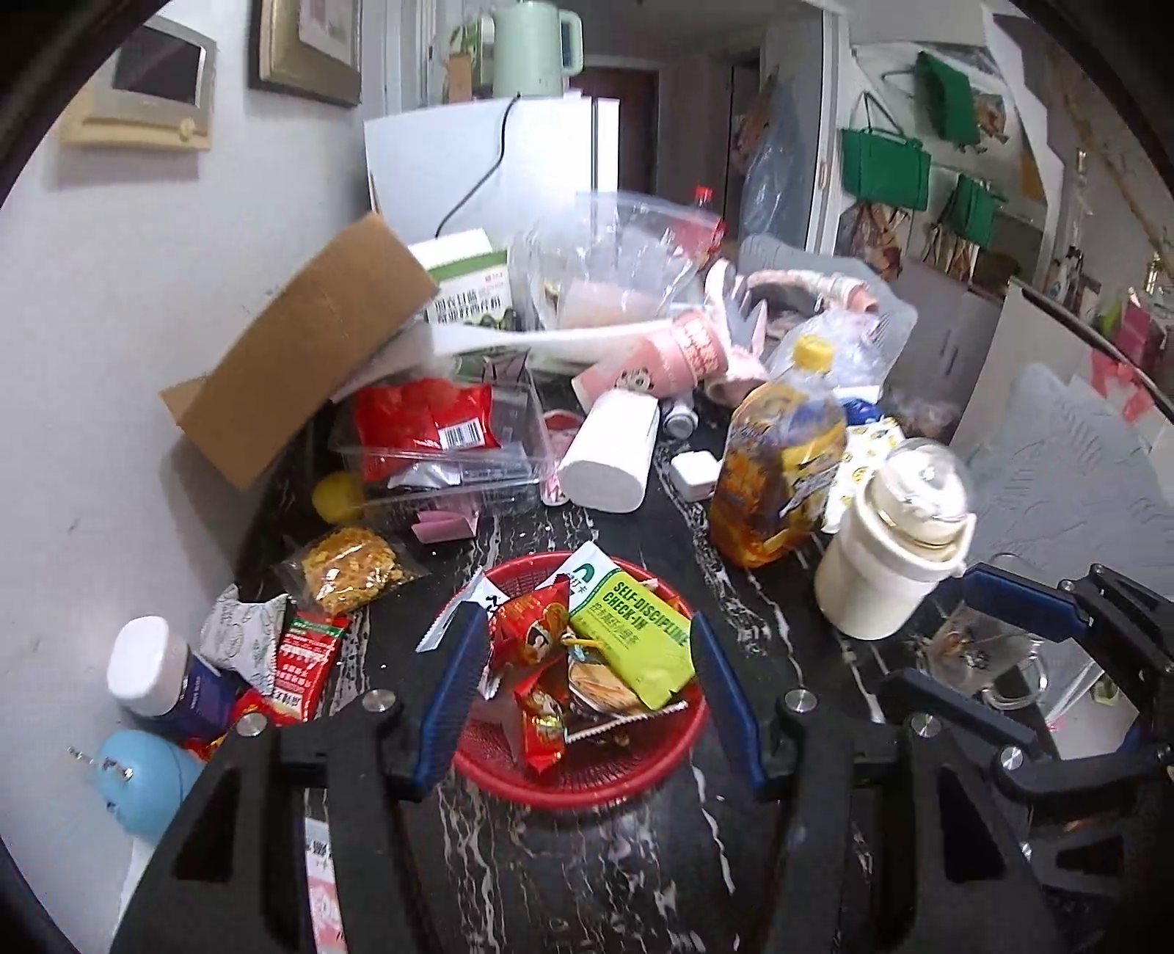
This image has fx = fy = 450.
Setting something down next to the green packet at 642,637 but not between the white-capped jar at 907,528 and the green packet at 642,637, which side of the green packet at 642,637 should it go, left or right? left
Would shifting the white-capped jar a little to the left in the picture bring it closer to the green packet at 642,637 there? yes
